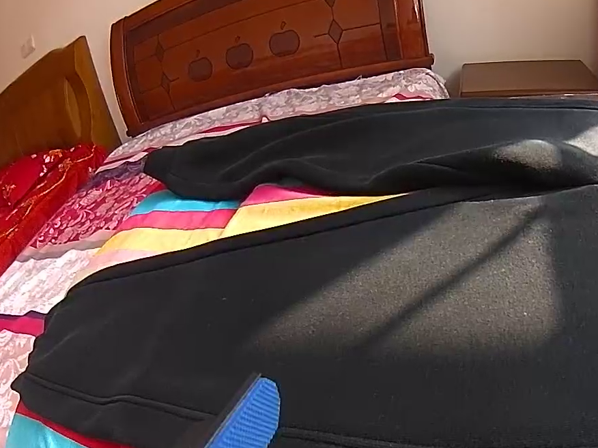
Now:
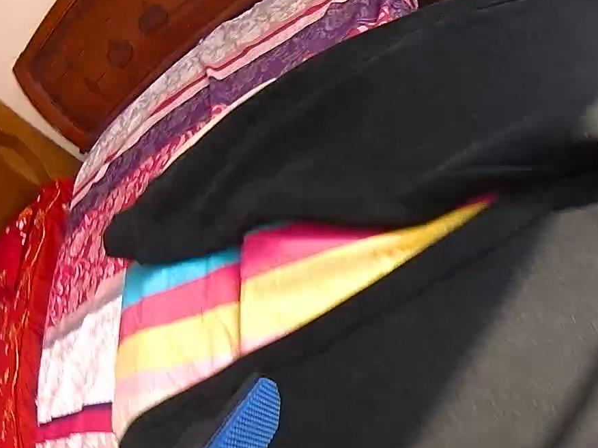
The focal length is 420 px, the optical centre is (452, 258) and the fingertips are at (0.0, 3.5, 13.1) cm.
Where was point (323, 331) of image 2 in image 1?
[279, 234]
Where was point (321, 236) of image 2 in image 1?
[307, 192]
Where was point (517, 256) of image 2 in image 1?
[428, 217]
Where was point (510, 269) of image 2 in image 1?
[420, 223]
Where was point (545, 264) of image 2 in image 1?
[443, 224]
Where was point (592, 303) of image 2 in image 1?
[465, 246]
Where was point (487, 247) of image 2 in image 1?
[411, 209]
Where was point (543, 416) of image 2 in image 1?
[405, 296]
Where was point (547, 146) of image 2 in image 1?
[471, 161]
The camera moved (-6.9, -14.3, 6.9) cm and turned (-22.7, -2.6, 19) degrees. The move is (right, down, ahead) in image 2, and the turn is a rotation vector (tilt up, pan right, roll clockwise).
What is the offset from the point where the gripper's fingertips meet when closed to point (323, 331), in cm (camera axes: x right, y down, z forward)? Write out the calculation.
Match in image 1: (279, 234)
Lens distortion: small
Corrected for the turn = (279, 234) rotated by (22.7, 2.6, -19) degrees = (261, 121)
Parallax in y = 121 - 331 = -210 px
Pixels from centre = 121 - 258 = -137 px
Depth = (focal length * move down - pixels from centre * move ahead) / parallax = (420 * (-14.3) - (-137) * 6.9) / (-210) = (-6006 - (-945.3)) / (-210) = -5060.7 / (-210) = 24.1 cm
Right of the camera: about -7.7 cm
Down from the camera: about 4.4 cm
Offset = (right, down, depth) - fingertips = (-7.7, 4.4, 24.1) - (0.0, 3.5, 13.1) = (-7.7, 0.9, 11.0) cm
If I closed now, would that point be between the fingertips? no
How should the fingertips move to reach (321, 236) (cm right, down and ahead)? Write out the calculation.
Match in image 1: (307, 192)
Lens distortion: small
Corrected for the turn = (307, 192) rotated by (22.7, 2.6, -19) degrees = (266, 64)
Parallax in y = 64 - 236 = -172 px
Pixels from centre = 64 - 258 = -194 px
Depth = (focal length * move down - pixels from centre * move ahead) / parallax = (420 * (-14.3) - (-194) * 6.9) / (-172) = (-6006 - (-1338.6)) / (-172) = -4667.4 / (-172) = 27.1 cm
Right of the camera: about -8.8 cm
Down from the camera: about -1.5 cm
Offset = (right, down, depth) - fingertips = (-8.8, -1.5, 27.1) - (0.0, 3.5, 13.1) = (-8.8, -5.0, 14.0) cm
If I closed now, would that point be between the fingertips? no
